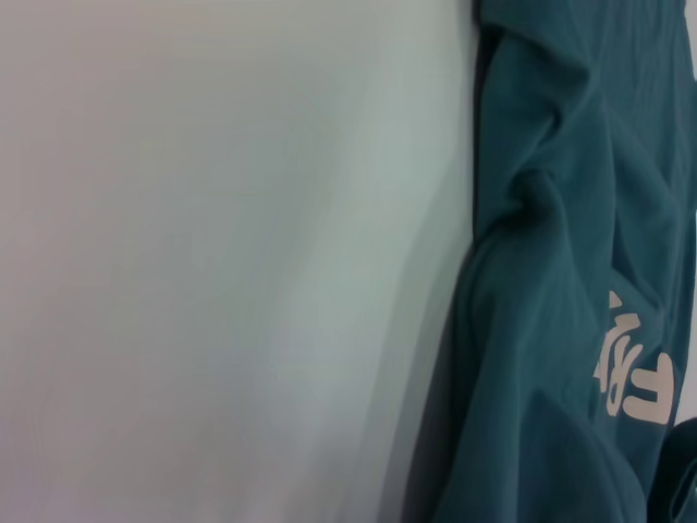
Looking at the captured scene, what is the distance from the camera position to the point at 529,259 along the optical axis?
0.755ft

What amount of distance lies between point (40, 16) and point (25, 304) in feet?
0.15

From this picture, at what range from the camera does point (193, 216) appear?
5.13 inches

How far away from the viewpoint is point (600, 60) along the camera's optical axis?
0.39 m

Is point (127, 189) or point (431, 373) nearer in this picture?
point (127, 189)

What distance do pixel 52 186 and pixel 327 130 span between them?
0.253ft

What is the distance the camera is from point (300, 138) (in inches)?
6.22

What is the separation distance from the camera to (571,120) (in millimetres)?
240

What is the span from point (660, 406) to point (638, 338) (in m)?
0.05

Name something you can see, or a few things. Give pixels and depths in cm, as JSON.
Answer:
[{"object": "shirt", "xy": [557, 272], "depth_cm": 23.7}]

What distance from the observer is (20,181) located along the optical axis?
0.10 m

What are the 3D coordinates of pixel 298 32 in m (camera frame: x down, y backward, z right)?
(-0.055, -0.157, -0.010)

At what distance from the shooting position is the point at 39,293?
105 millimetres

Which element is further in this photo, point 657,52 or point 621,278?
point 657,52

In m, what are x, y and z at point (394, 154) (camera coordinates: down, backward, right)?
(-0.033, -0.195, 0.016)

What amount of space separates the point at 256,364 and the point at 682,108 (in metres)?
0.61

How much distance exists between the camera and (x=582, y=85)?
234mm

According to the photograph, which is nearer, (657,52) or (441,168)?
(441,168)
